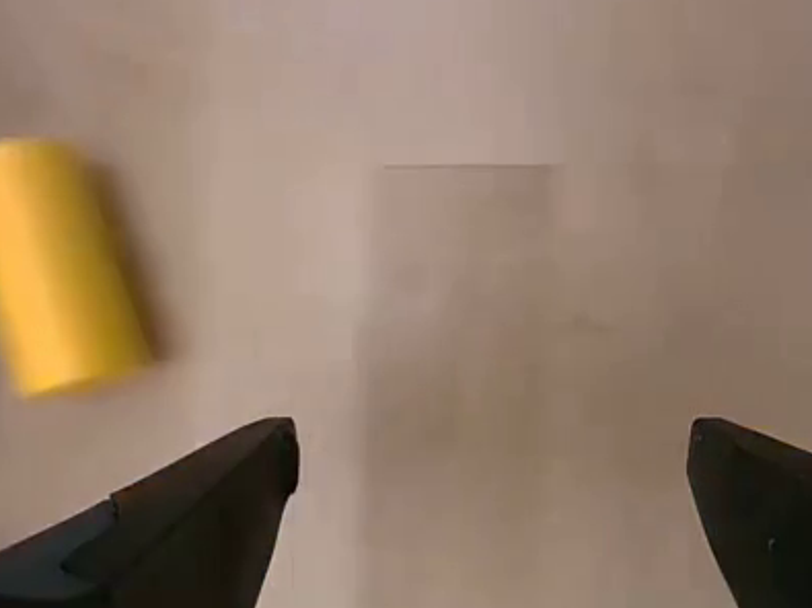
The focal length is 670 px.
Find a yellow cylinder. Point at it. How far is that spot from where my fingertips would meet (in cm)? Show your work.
Where the fingertips would meet: at (492, 458), depth ≈ 11.0 cm
Yellow cylinder: at (40, 235), depth ≈ 15.9 cm
Ahead = object depth − fingertip depth = 15.9 − 11.0 = 4.9 cm
Right of the fingertips ≈ -10.4 cm
Down from the fingertips ≈ -4.5 cm
Straight-line distance = √(ahead² + right² + down²) = √(4.9² + (-10.4)² + (-4.5)²) = 12.3 cm
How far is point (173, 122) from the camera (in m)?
0.18
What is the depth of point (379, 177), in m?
0.17
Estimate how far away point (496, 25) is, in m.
0.17
